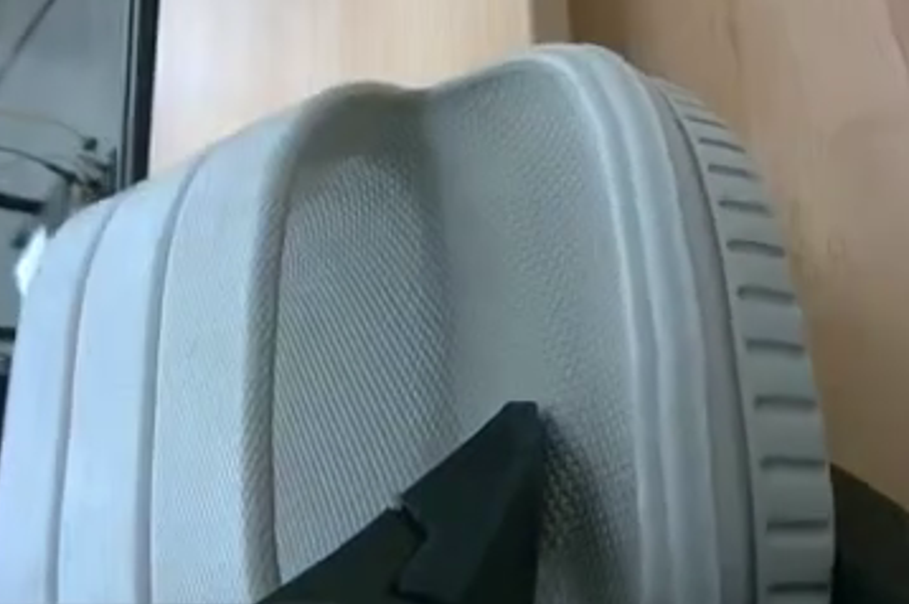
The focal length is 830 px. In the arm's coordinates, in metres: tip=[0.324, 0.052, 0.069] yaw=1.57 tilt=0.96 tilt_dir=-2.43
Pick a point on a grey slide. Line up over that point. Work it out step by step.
Grey slide: at (473, 242)
Spot straight below the gripper: (854, 479)
Gap right in the image ≈ -0.010 m
Gap up in the image ≈ 0.025 m
Image right, in the arm's axes = (cos(yaw), sin(yaw)) = (cos(1.57), sin(1.57)) = (0.001, 1.000)
Image up, in the arm's axes = (-sin(yaw), cos(yaw)) = (-1.000, 0.001)
Move = gap right × image right + gap up × image up = -0.010 × (0.001, 1.000) + 0.025 × (-1.000, 0.001) = (-0.025, -0.010) m
Goal = tip + move = (0.324, 0.052) + (-0.025, -0.010) = (0.299, 0.042) m
Distance to move = √((-0.025)² + (-0.010)²) = 0.027 m
Lined up to begin with (within 0.02 m)? 0.027 ≥ 0.02, so no
